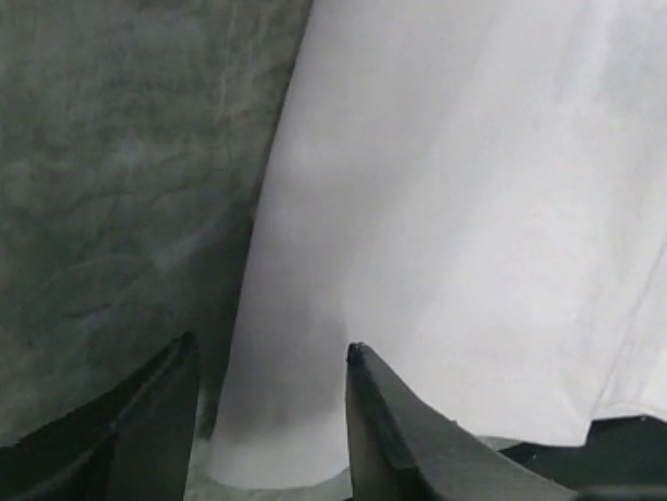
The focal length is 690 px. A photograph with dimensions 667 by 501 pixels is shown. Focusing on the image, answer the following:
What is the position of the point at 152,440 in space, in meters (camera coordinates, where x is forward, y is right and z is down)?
(0.104, -0.028, 0.030)

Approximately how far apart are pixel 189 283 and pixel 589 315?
0.421ft

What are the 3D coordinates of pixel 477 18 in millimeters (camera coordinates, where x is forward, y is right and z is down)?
(162, 33, -54)

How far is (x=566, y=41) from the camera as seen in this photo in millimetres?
180

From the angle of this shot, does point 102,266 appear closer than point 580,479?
Yes

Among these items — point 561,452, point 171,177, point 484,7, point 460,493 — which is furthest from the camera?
point 561,452

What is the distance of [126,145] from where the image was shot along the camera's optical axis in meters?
0.131

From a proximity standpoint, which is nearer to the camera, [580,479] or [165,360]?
[165,360]

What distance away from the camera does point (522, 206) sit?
0.637 feet

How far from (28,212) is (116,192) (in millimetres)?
17

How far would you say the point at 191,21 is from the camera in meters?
0.128

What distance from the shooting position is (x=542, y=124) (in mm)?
187

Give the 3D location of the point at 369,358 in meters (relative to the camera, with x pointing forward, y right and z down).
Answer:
(0.132, 0.007, 0.021)

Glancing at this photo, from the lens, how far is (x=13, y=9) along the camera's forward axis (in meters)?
0.112

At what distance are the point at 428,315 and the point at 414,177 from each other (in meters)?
0.042

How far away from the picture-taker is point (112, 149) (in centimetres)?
13.0

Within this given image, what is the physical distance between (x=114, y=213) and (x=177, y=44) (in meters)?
0.035

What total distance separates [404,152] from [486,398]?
88 millimetres

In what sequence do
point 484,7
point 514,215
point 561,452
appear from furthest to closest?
point 561,452 > point 514,215 > point 484,7

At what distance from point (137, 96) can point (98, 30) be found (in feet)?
0.045

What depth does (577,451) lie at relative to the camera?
0.269 m

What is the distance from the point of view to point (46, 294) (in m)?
0.135

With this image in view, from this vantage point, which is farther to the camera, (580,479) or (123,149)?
(580,479)
